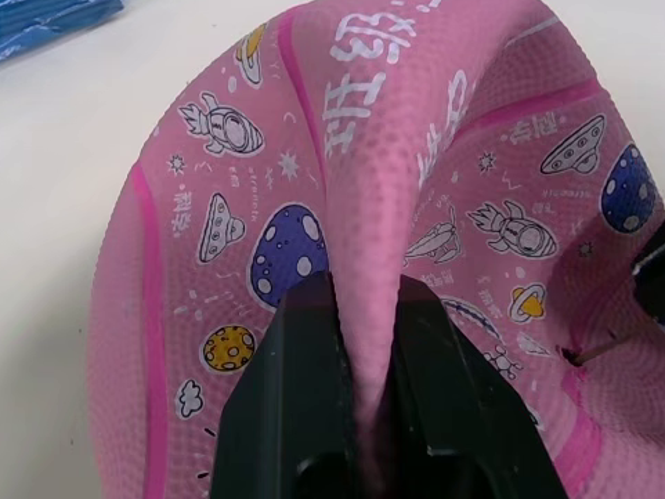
Quick one: depth of the surface at column 389, row 384? No need to be exact.
Along the camera's viewing axis, the surface at column 389, row 384 is 7 centimetres out.

If I'm looking through this camera, how far away is the surface at column 409, row 75? No need to be exact.
The camera is separated from the surface at column 409, row 75 by 7 centimetres.

Of the surface at column 321, row 373 and the surface at column 132, row 362, which lies nearer to the camera?
Weighing the surface at column 321, row 373 against the surface at column 132, row 362 for camera distance, the nearer is the surface at column 321, row 373.

For the surface at column 629, row 408 and the surface at column 144, row 10, which is farther from the camera?
Comparing the surface at column 629, row 408 with the surface at column 144, row 10, the object at greater depth is the surface at column 144, row 10.

Depth reading at the surface at column 365, row 13? No need to be exact.
The surface at column 365, row 13 has a depth from the camera of 9 centimetres.

